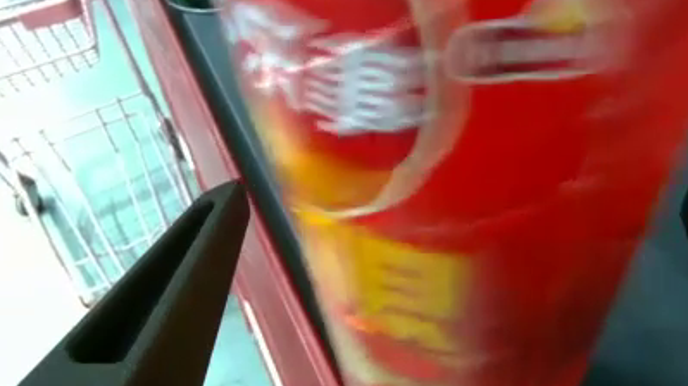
Input: How far away does the spot at 185,2 sit from the point where this was shot in millimeters?
Output: 380
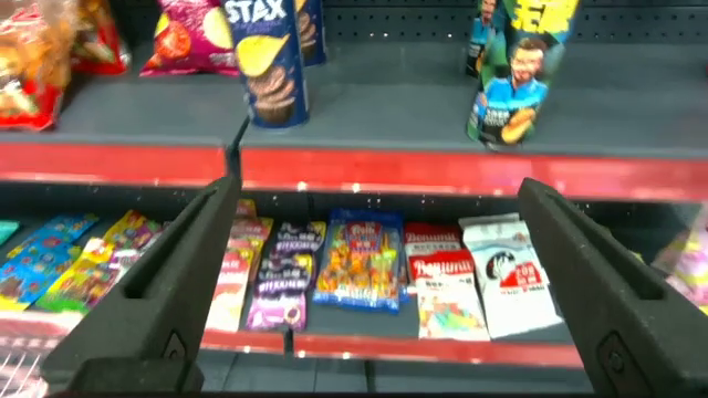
Input: How far away does the blue can at pixel 266,66 sit from the point where this was shot in millimeters?
Output: 340
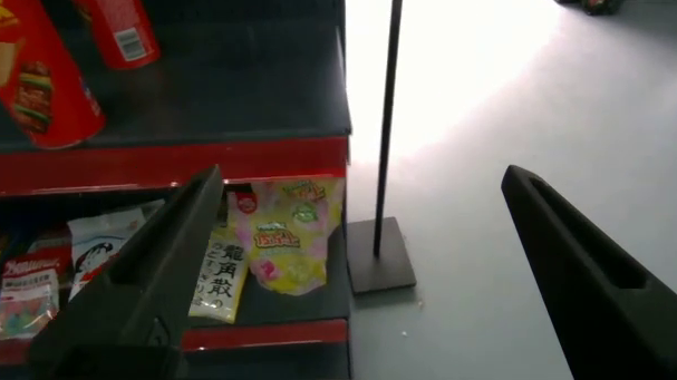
Input: How far away does the spot at 370,191 sit from the point where this was shot in millimeters?
Output: 1566
